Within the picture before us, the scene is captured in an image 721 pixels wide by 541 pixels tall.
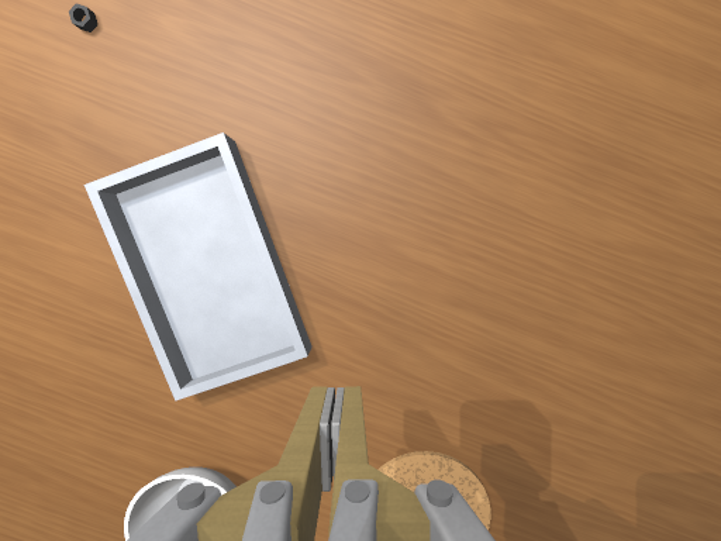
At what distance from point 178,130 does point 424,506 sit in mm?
259

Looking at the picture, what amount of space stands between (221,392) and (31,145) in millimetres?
222

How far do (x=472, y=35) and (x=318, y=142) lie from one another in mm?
125

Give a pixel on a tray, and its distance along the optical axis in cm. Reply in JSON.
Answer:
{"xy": [200, 265], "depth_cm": 23.2}

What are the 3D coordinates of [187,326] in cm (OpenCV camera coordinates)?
(-12.7, 4.1, 23.7)

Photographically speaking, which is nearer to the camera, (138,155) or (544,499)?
(138,155)

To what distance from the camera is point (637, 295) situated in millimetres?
233

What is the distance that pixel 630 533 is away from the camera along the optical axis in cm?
25.1

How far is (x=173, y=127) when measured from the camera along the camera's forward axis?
0.226 m

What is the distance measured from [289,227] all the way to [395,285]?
0.285 feet

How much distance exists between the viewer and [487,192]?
8.93 inches

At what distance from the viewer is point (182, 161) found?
0.696 ft

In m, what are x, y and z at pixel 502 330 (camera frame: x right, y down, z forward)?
(0.104, 0.044, 0.237)

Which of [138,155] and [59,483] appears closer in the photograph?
[138,155]

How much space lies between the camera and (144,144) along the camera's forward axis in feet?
0.746

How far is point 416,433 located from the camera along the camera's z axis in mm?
246

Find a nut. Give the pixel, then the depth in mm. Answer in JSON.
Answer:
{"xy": [79, 14], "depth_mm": 217}

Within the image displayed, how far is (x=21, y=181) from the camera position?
9.11 inches
